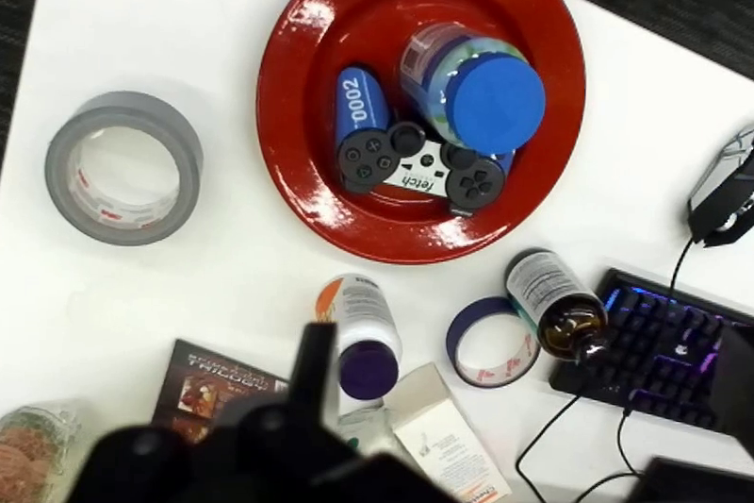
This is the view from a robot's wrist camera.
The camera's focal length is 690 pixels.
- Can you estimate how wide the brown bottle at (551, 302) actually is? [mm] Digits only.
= 54
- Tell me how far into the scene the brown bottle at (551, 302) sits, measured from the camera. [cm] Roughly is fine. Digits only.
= 56
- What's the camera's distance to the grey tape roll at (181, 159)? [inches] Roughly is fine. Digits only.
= 19
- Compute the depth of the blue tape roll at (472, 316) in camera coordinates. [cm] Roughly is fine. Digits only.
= 64
